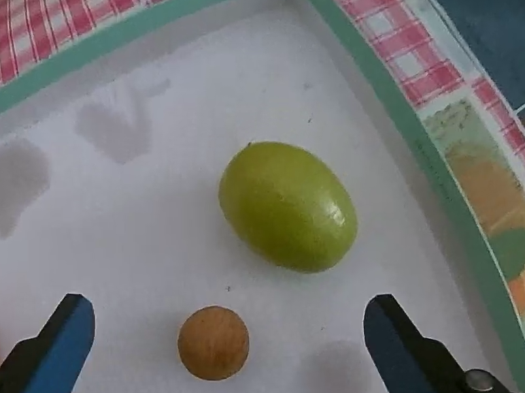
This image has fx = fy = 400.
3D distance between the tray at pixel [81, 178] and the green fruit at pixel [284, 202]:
10.1 centimeters
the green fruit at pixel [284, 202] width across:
4.9 centimeters
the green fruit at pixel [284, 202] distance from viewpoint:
12.6 centimeters
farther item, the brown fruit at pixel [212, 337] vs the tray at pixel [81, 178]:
the tray
